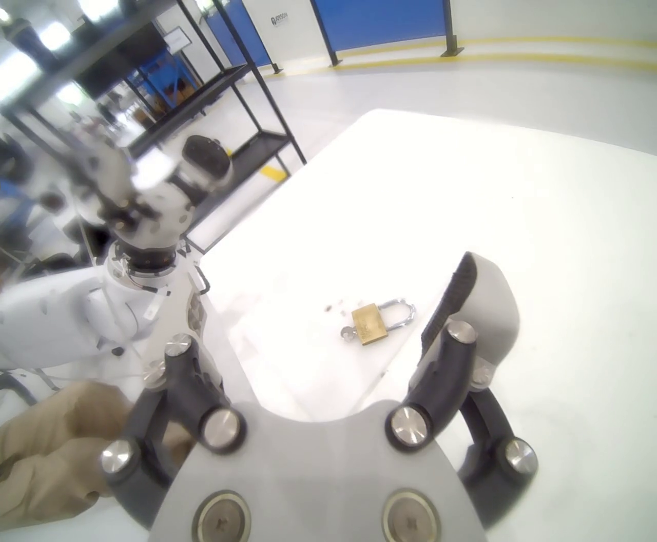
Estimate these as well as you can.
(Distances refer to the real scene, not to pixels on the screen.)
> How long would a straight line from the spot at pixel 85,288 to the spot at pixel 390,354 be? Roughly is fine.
37 cm
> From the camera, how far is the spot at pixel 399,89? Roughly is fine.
188 cm
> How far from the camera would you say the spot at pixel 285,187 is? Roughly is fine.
59 cm
